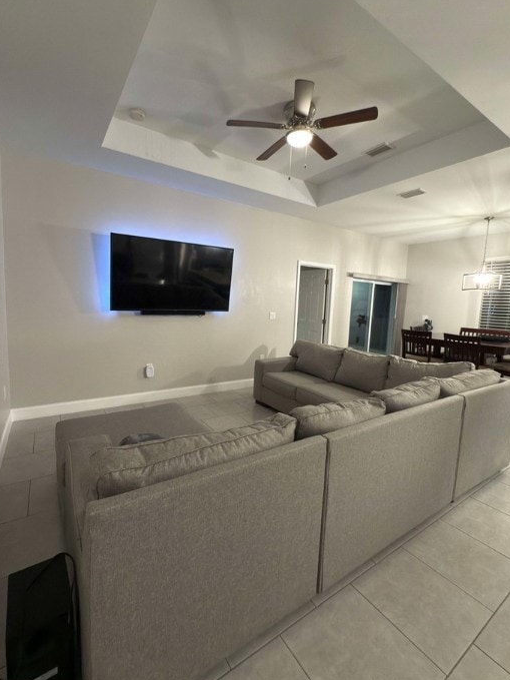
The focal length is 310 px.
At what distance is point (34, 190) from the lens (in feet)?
10.3

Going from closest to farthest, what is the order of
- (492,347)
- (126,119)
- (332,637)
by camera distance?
(332,637) < (126,119) < (492,347)

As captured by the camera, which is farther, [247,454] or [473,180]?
[473,180]

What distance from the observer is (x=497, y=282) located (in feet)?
18.3

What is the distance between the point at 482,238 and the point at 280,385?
5369mm

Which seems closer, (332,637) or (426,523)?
(332,637)

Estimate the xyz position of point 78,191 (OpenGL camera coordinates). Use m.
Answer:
(-1.96, 1.66, -3.36)

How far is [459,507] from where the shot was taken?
2.25 m

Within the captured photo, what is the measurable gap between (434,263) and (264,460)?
23.1ft

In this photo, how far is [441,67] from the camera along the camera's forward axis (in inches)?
74.5

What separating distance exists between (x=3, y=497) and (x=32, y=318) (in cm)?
189

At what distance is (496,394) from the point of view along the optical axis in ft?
7.59

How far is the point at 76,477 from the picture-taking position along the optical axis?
53.5 inches

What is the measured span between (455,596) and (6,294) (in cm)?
422

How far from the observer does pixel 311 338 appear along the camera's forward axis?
6201mm

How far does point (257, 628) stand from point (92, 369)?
10.7ft

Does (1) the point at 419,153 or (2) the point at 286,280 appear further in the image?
(2) the point at 286,280

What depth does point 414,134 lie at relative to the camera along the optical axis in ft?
10.3

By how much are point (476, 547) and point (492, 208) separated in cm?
442

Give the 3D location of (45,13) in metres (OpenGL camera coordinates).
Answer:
(-1.06, 1.66, -1.51)

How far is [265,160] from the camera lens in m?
3.50

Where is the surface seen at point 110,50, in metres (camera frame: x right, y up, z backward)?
(-0.84, 1.69, -1.75)

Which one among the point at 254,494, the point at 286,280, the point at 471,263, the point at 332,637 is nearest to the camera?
the point at 254,494
